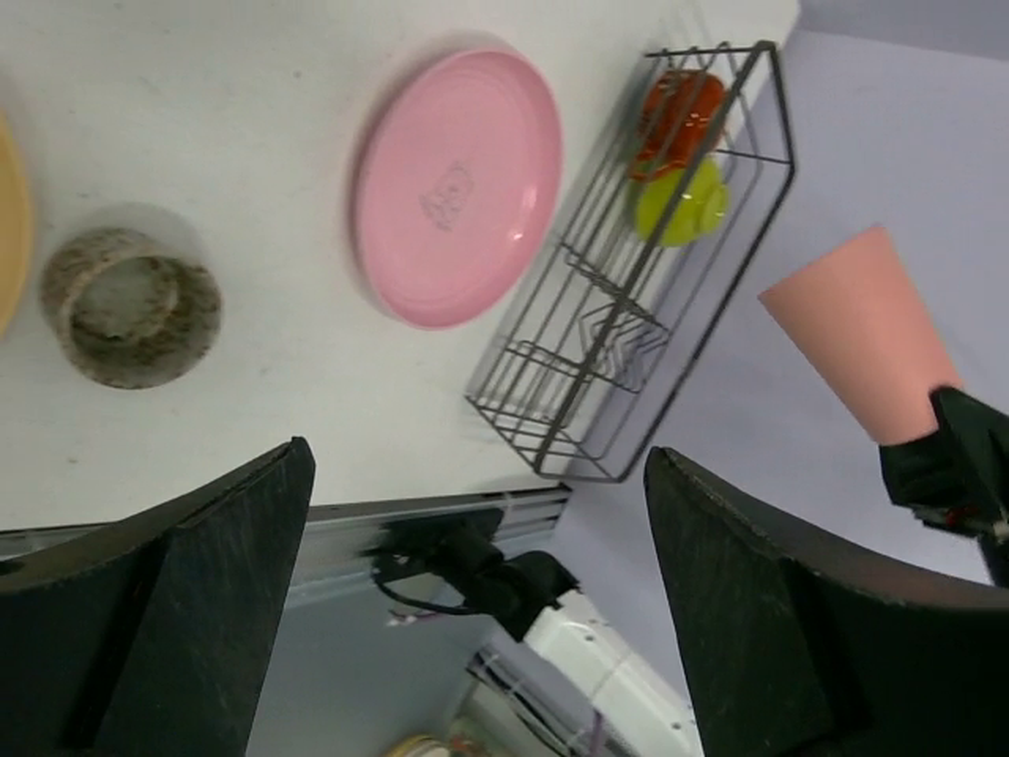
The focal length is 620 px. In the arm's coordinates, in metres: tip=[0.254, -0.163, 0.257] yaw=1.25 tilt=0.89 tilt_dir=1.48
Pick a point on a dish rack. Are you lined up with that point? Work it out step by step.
Dish rack: pixel (607, 327)
Spot straight below the gripper: (68, 186)
Offset right in the picture ≈ 0.311 m
Offset up in the picture ≈ -0.193 m
Picture right, in the arm's axes = (cos(yaw), sin(yaw)) = (cos(1.25), sin(1.25)) = (0.315, 0.949)
Picture up, in the arm's axes = (-sin(yaw), cos(yaw)) = (-0.949, 0.315)
Move = offset right × picture right + offset up × picture up = 0.311 × (0.315, 0.949) + (-0.193) × (-0.949, 0.315) = (0.281, 0.234) m
New position = tip + move = (0.254, -0.163) + (0.281, 0.234) = (0.535, 0.071) m
Distance to move = √(0.281² + 0.234²) = 0.366 m
Lined up (within 0.02 m)? 0.366 ≥ 0.02, so no
